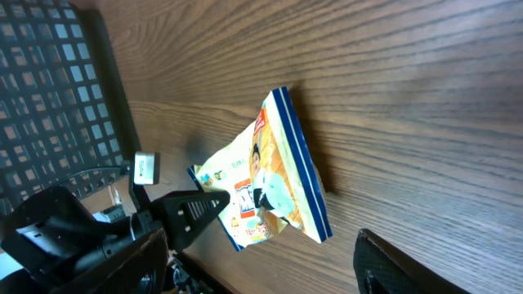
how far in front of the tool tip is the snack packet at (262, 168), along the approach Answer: 5.0 in
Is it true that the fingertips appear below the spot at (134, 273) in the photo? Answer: nope
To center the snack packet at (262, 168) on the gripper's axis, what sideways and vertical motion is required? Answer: 0.1 in right and 1.6 in down
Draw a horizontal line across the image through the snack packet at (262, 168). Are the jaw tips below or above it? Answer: below
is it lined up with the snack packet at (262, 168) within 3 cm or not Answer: nope
